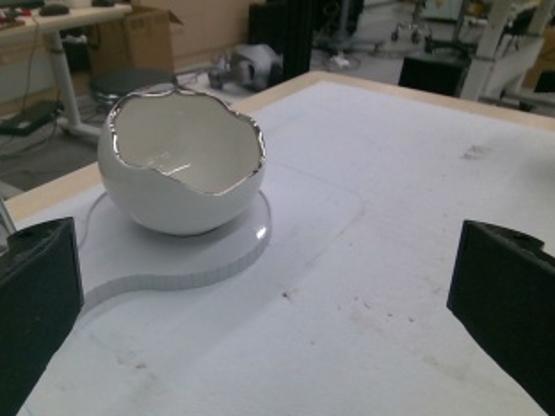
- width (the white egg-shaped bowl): 13.0 cm
